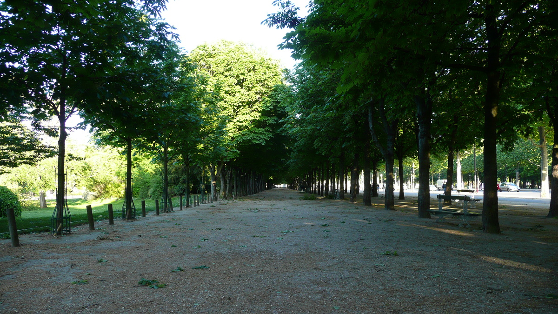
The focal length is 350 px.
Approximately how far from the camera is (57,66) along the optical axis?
934cm

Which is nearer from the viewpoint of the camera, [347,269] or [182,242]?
[347,269]

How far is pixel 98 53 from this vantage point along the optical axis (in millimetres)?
9258

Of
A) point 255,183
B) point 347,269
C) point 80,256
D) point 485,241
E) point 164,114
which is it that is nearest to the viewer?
point 347,269

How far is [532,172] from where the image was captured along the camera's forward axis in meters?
61.8

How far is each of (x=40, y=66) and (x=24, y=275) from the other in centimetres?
524

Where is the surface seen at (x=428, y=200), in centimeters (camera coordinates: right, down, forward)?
(646, 188, 1507)

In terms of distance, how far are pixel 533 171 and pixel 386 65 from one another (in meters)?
68.3

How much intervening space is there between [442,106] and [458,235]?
27.1 feet

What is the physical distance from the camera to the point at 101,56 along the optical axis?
9133 mm

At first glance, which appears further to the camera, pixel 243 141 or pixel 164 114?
pixel 243 141

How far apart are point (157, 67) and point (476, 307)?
11410 mm

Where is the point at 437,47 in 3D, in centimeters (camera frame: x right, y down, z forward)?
(382, -264, 837)

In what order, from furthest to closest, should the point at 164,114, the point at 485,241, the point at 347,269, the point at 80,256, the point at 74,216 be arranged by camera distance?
the point at 74,216, the point at 164,114, the point at 485,241, the point at 80,256, the point at 347,269

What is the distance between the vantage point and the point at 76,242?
368 inches

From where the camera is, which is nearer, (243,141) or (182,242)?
(182,242)

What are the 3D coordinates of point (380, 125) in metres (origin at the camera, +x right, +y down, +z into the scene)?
(6.12, -1.91, 21.03)

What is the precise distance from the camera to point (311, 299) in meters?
4.59

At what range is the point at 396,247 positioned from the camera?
8219mm

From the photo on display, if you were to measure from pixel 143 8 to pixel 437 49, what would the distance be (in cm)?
888

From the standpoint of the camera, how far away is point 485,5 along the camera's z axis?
7.71 metres

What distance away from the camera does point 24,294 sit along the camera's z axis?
4.85m

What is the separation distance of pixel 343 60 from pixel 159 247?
6274mm
